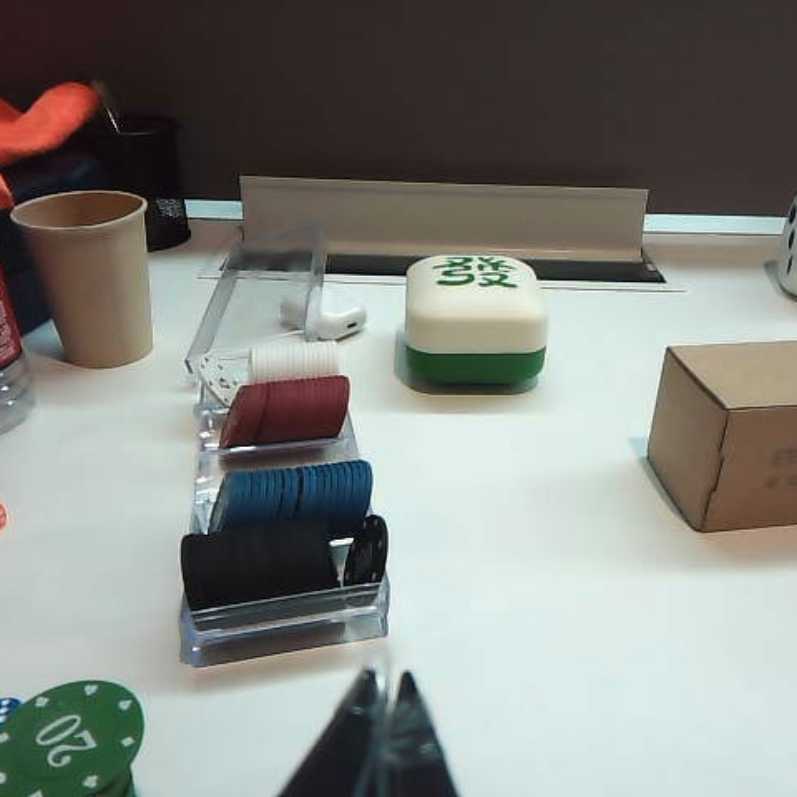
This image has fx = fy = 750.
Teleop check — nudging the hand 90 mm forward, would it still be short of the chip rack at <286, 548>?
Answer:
Yes
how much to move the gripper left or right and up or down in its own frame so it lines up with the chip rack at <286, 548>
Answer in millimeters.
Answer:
55 mm to the left; 103 mm down
